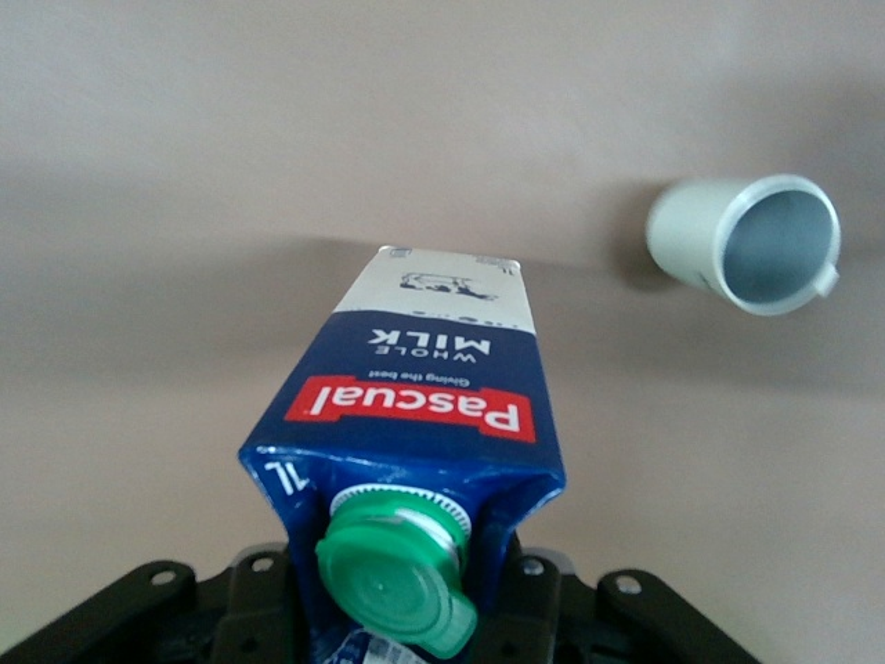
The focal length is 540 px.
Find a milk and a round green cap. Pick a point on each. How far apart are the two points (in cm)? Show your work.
Milk: at (422, 401), depth: about 12.6 cm
Round green cap: at (396, 576), depth: about 10.4 cm
Gap across the image: about 3.1 cm
Depth gap = 12.6 - 10.4 = 2.2 cm
Distance = sqrt(gap across the image^2 + depth gap^2) = sqrt(3.1^2 + 2.2^2) = 3.8 cm
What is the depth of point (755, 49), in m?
0.381
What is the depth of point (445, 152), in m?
0.376
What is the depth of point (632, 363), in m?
0.444
